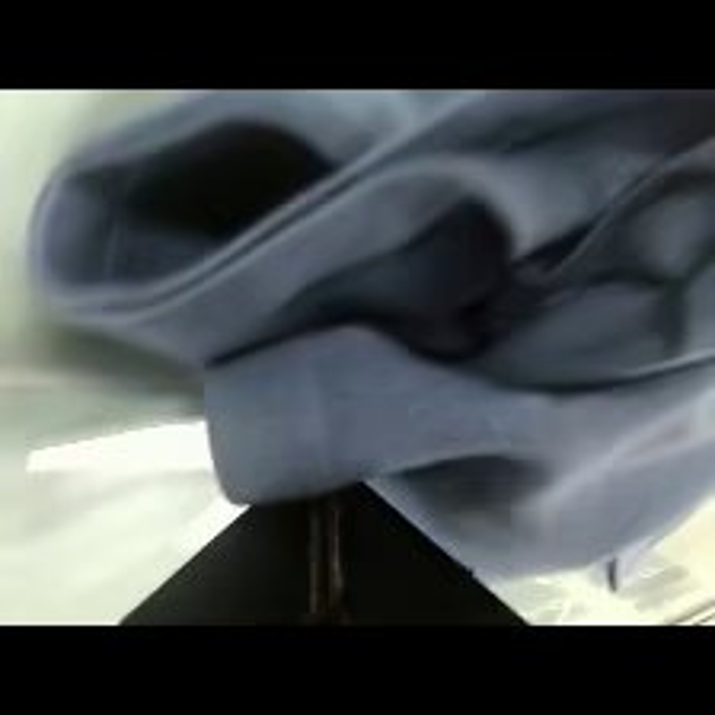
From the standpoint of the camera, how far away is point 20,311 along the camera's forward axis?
0.128 meters

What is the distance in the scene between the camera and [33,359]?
0.134 metres

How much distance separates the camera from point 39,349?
0.133 m

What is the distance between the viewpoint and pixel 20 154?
0.379ft
